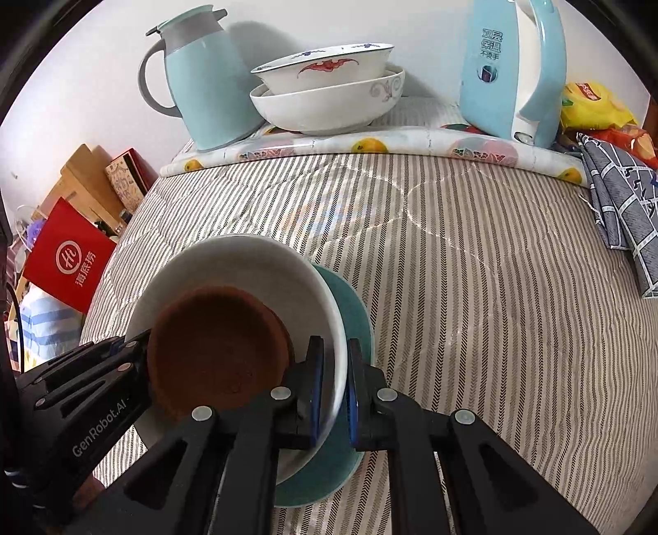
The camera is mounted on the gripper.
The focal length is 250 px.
<question>dist the spot at pixel x=476, y=343 to the spot at pixel x=209, y=247 (metres)? Format: JSON</question>
<answer>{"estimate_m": 0.172}</answer>
<question>Give me the depth of the spot at pixel x=520, y=245. I need it in metres. Format: JSON</question>
<answer>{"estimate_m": 0.169}</answer>
<question>Please determine how far apart the spot at pixel x=160, y=199 and the spot at pixel x=444, y=345 are. I need it in metres. Format: JSON</question>
<answer>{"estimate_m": 0.400}</answer>
<question>Compare the depth of the spot at pixel x=476, y=343 and the spot at pixel x=285, y=209. Which is farther? Format: JSON</question>
<answer>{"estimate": "spot at pixel x=285, y=209"}</answer>
<question>How far away from the viewer does the spot at pixel x=444, y=345 sit (metres)? Format: JSON</question>
<answer>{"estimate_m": 0.148}</answer>
<question>Please identify which of the spot at pixel x=209, y=247 and the spot at pixel x=441, y=359 is nearest the camera. Format: JSON</question>
<answer>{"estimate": "spot at pixel x=209, y=247"}</answer>
